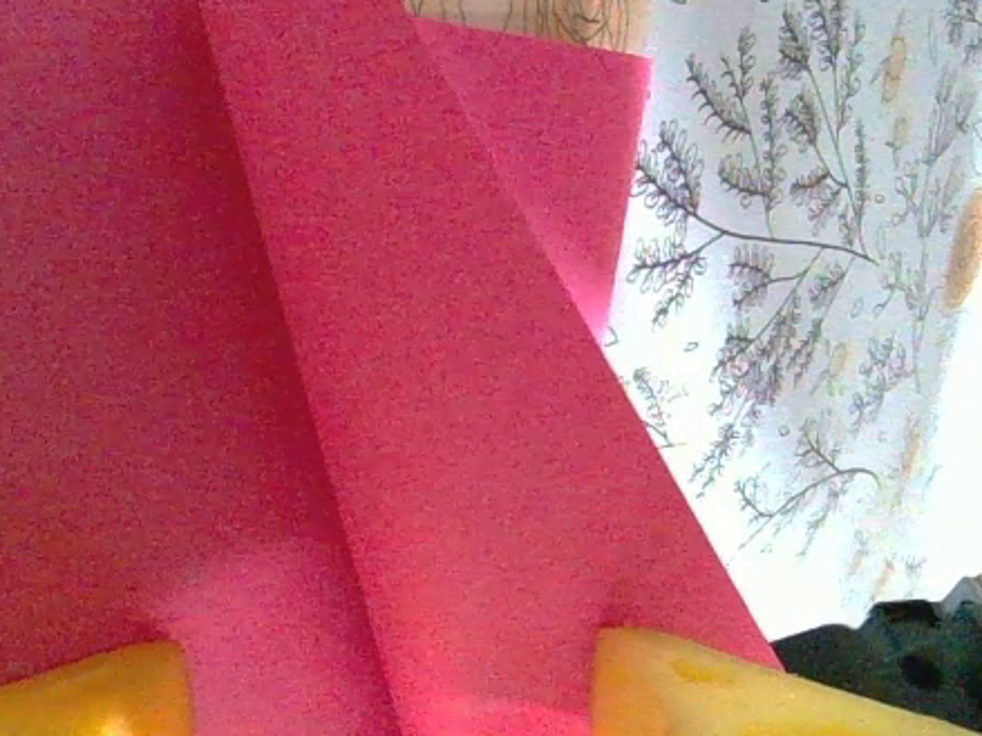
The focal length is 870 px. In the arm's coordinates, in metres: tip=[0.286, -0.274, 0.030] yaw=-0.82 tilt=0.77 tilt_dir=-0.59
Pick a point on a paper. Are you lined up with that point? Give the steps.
Paper: at (133, 482)
Spot straight below the gripper: (315, 630)
Gap right in the picture ≈ -0.020 m
Gap up in the picture ≈ 0.025 m
Picture right, in the arm's axes = (cos(yaw), sin(yaw)) = (cos(-0.82), sin(-0.82)) = (0.682, -0.731)
Picture up, in the arm's axes = (-sin(yaw), cos(yaw)) = (0.731, 0.682)
Move = gap right * picture right + gap up * picture up = -0.020 * (0.682, -0.731) + 0.025 * (0.731, 0.682) = (0.005, 0.032) m
Target = tip + move = (0.286, -0.274) + (0.005, 0.032) = (0.291, -0.242) m
Length of the move = sqrt(0.005^2 + 0.032^2) = 0.032 m
Lined up (within 0.02 m)? 0.032 >= 0.02, so no
